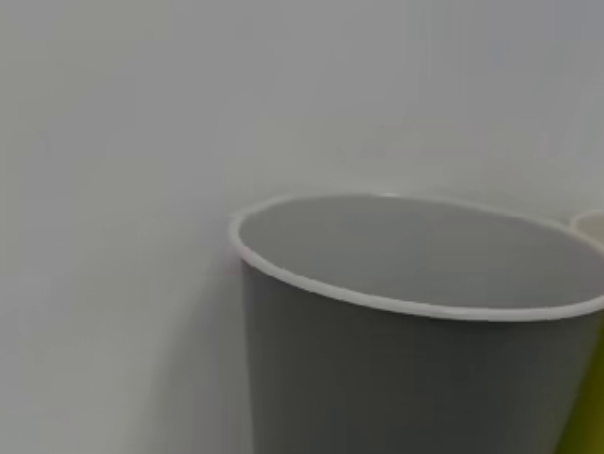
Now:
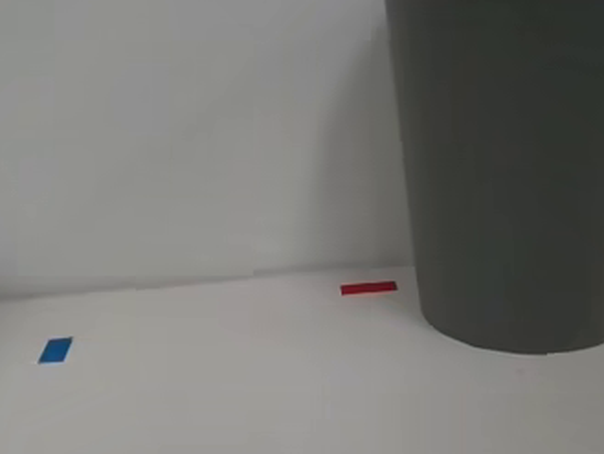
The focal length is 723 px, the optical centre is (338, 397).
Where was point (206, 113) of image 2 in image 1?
[21, 331]
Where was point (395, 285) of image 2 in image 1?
out of view
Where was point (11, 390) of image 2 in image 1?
out of view
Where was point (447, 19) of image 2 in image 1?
[305, 336]
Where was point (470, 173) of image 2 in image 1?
out of view
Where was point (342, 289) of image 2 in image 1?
out of view
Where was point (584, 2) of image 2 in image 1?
[463, 354]
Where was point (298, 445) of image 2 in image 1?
out of view
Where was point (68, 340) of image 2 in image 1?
out of view
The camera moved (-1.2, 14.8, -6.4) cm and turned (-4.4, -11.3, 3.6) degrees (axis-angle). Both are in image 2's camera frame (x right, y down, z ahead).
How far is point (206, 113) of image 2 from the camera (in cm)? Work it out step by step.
In image 1: (21, 331)
Lens distortion: small
Corrected for the turn = (21, 331) rotated by (4.4, 11.3, -3.6) degrees = (172, 295)
Shift in y = 295 - 113 = 182 px
Pixels from centre = 295 - 397 = -102 px
Depth = (focal length * move down - pixels from centre * move ahead) / shift = (723 * 14.8 - (-102) * (-6.4)) / 182 = (10700.4 - 652.8) / 182 = 10047.6 / 182 = 55.2 cm
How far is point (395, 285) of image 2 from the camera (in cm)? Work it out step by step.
In image 1: out of view, so can't triangulate
Depth ≈ 59.3 cm
